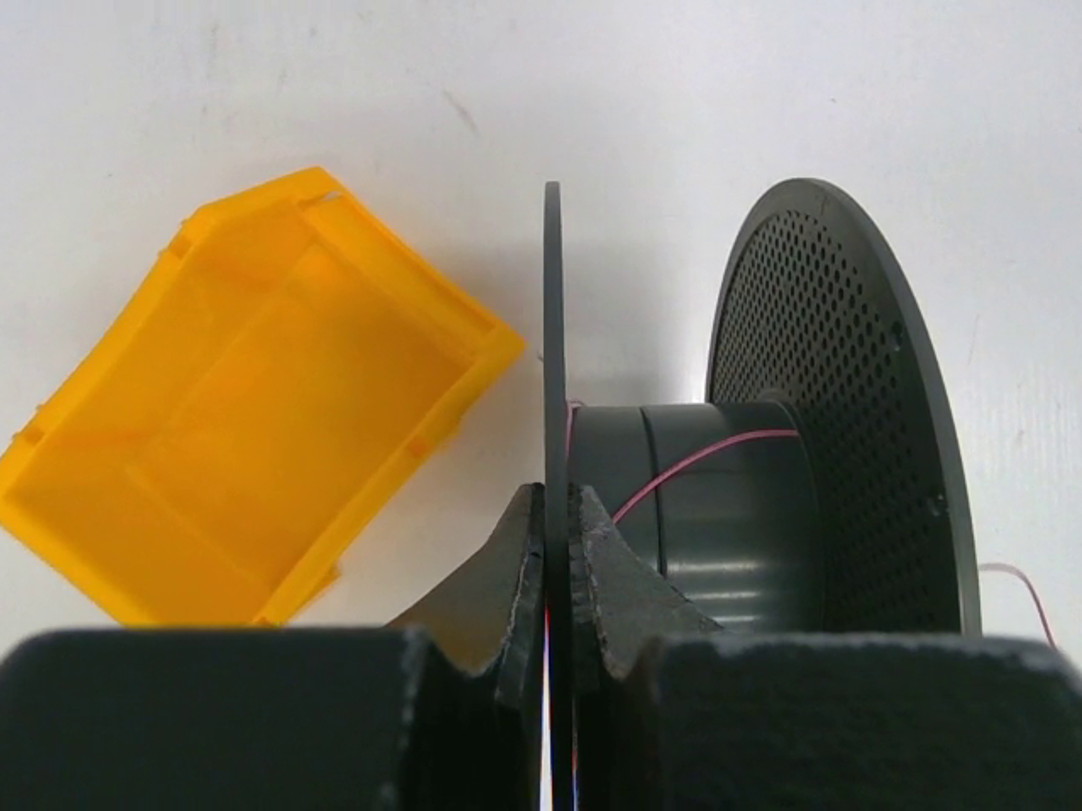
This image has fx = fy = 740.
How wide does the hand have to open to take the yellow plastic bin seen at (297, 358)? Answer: 11.8 cm
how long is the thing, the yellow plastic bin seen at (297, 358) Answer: 17.8 cm
